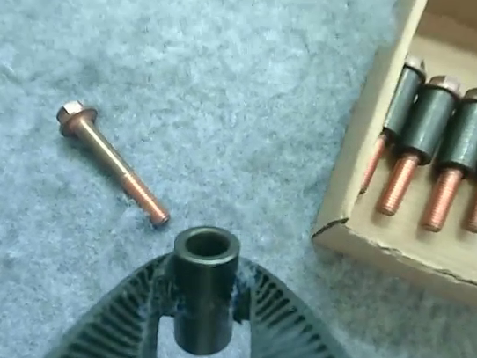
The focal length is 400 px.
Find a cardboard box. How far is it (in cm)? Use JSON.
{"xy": [448, 18], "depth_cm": 22.5}
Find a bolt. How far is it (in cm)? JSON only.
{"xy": [77, 119], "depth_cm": 19.4}
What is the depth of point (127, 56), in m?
0.217
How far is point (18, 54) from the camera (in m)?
0.216
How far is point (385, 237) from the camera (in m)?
0.195
